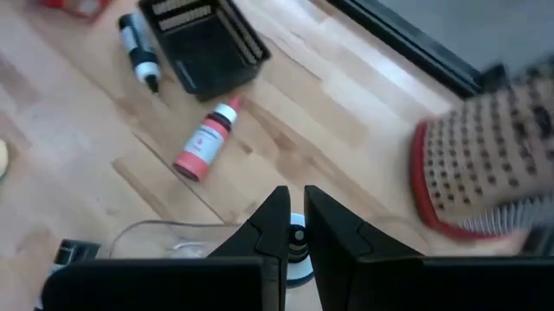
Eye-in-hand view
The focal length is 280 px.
Q: Compare the spot at pixel (212, 185) with the spot at pixel (324, 294): which one is closer to the camera?
A: the spot at pixel (324, 294)
Q: Depth reading at the spot at pixel (411, 94) (centimeters)?
A: roughly 41.2 centimeters
Q: The spot at pixel (48, 96) or the spot at pixel (413, 45): which one is nearer the camera?
A: the spot at pixel (48, 96)
Q: Estimate the real-world distance between the spot at pixel (301, 15) and the spot at pixel (324, 294). Use centimeters.
A: roughly 44.6 centimeters
Q: How far from the camera would you say the spot at pixel (301, 15) is (centimeters)?
A: roughly 44.3 centimeters
Q: What's the z-distance of the spot at pixel (36, 55) from the camera (centimeters)?
A: roughly 37.2 centimeters
Q: Work out how far the spot at pixel (413, 45) is from the spot at pixel (411, 94). Use centimeters.
A: roughly 8.0 centimeters
